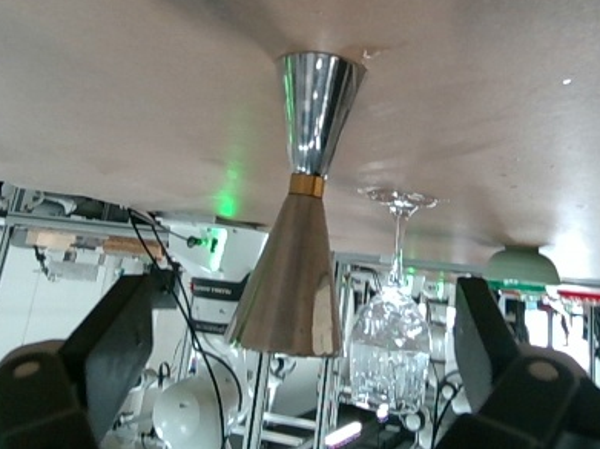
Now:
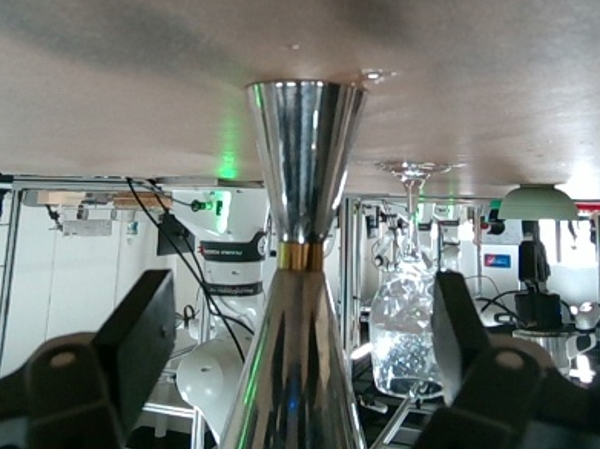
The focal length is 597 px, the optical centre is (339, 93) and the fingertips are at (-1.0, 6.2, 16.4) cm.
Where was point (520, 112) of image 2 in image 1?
[505, 116]
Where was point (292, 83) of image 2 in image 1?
[312, 54]
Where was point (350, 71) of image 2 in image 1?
[359, 44]
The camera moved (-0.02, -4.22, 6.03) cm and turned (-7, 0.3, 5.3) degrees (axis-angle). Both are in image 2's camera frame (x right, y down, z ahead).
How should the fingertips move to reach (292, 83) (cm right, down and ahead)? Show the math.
Same point in image 1: (312, 54)
Lens distortion: small
Corrected for the turn = (312, 54) rotated by (7, -0.3, -5.3) degrees = (301, -17)
Shift in y = -17 - 83 = -100 px
Pixels from centre = -17 - 93 = -110 px
Depth = (focal length × move down - pixels from centre × move ahead) / shift = (597 × (-4.22) - (-110) × 6.03) / (-100) = (-2519.34 - (-663.3)) / (-100) = -1856.04 / (-100) = 18.6 cm
Right of the camera = (x - centre x) × depth / focal length = (292 - 339) × 18.6 / 597 = -1.5 cm
Down from the camera = (y - centre y) × depth / focal length = (83 - 93) × 18.6 / 597 = -0.3 cm
From the fingertips = (right, down, depth) - fingertips = (-1.5, -0.3, 18.6) - (-1.0, 6.2, 16.4) = (-0.5, -6.5, 2.2) cm
Is that point where the fingertips would close? no
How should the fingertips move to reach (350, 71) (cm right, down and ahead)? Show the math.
Same point in image 1: (359, 44)
Lens distortion: small
Corrected for the turn = (359, 44) rotated by (7, -0.3, -5.3) degrees = (348, -32)
Shift in y = -32 - 71 = -103 px
Pixels from centre = -32 - 93 = -125 px
Depth = (focal length × move down - pixels from centre × move ahead) / shift = (597 × (-4.22) - (-125) × 6.03) / (-103) = (-2519.34 - (-753.75)) / (-103) = -1765.59 / (-103) = 17.1 cm
Right of the camera = (x - centre x) × depth / focal length = (350 - 339) × 17.1 / 597 = 0.3 cm
Down from the camera = (y - centre y) × depth / focal length = (71 - 93) × 17.1 / 597 = -0.6 cm
From the fingertips = (right, down, depth) - fingertips = (0.3, -0.6, 17.1) - (-1.0, 6.2, 16.4) = (1.3, -6.8, 0.7) cm
Is that point where the fingertips would close? no
